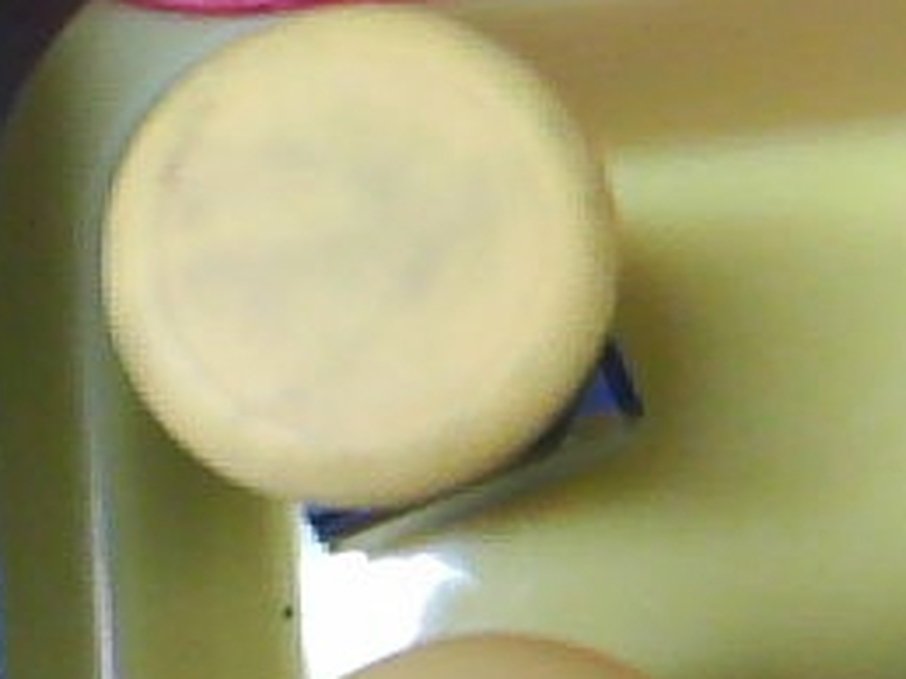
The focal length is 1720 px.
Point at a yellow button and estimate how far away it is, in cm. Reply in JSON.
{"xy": [362, 215], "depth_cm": 12.5}
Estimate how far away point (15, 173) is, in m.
0.176
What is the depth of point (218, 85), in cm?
12.8
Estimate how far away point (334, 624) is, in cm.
19.3
